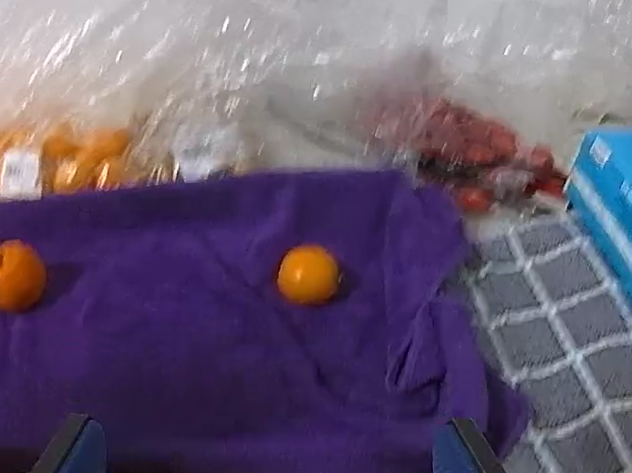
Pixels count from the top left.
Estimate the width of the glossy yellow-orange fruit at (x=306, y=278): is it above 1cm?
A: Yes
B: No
A
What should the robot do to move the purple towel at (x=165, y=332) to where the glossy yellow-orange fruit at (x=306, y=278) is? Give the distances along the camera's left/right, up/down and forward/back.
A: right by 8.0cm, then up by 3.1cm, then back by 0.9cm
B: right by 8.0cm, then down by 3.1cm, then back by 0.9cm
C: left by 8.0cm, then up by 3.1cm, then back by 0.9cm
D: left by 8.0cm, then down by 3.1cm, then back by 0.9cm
A
